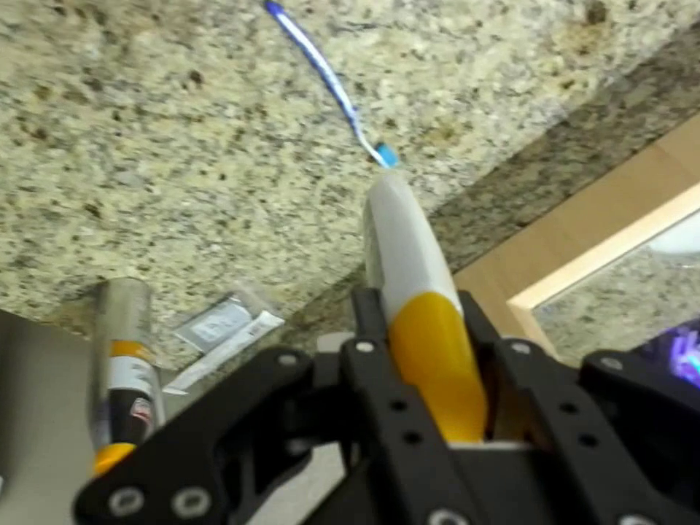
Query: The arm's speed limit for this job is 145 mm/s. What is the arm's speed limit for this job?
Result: The arm's speed limit is 145 mm/s.
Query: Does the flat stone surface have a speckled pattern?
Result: Yes, the stone surface is speckled.
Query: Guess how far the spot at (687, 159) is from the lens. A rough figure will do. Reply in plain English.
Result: Around 436 mm.
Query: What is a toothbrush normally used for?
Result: A toothbrush is normally used for cleaning teeth.
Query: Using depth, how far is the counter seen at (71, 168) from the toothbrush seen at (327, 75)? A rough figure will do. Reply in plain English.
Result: Roughly 217 mm.
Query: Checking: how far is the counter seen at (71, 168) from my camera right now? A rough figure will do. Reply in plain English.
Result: The camera is 418 mm from the counter seen at (71, 168).
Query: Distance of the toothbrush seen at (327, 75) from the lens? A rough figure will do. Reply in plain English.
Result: The camera is 414 mm from the toothbrush seen at (327, 75).
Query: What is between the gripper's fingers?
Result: A white and yellow object that looks like a bottle or tube is between the gripper's fingers.
